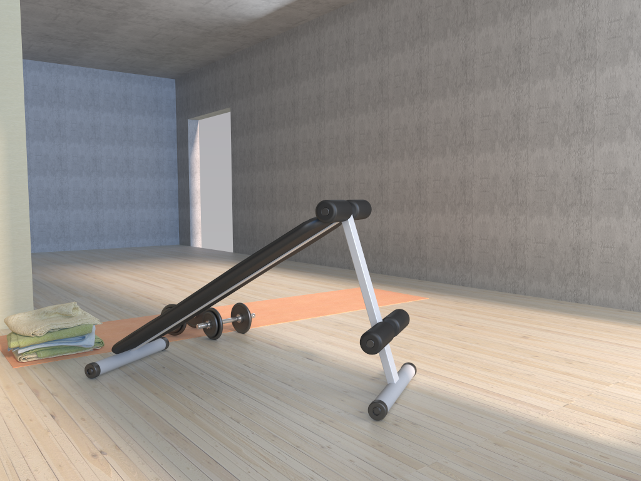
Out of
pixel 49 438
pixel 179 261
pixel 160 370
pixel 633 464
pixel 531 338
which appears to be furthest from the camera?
pixel 179 261

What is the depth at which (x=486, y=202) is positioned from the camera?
453cm

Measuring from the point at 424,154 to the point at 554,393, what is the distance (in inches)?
126

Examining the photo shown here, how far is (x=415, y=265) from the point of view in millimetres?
5190

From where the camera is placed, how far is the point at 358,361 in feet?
8.43

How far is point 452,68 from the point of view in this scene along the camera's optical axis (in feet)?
15.5

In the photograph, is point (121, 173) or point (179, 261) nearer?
point (179, 261)

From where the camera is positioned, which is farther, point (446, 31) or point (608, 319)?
point (446, 31)

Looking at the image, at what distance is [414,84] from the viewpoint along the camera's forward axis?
16.7 feet

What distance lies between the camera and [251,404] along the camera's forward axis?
204cm

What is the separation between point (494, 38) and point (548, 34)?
463 millimetres

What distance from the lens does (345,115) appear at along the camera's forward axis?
587 centimetres

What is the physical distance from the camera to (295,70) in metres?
6.55

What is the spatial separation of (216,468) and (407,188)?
400 centimetres

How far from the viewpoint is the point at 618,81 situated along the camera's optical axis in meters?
3.67

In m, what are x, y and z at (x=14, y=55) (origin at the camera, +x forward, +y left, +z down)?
(3.23, 1.78, -1.08)

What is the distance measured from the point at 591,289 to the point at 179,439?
3178 millimetres

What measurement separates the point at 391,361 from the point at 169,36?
6.00 m

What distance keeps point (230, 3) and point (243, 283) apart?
4.27m

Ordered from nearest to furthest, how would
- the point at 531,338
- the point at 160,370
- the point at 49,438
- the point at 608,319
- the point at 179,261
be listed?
the point at 49,438 < the point at 160,370 < the point at 531,338 < the point at 608,319 < the point at 179,261

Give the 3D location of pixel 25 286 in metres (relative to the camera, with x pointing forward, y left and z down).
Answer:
(3.33, 1.77, 0.28)

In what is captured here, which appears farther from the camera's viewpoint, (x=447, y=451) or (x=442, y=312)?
(x=442, y=312)

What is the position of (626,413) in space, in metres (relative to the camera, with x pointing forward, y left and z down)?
(1.94, -1.07, 0.60)
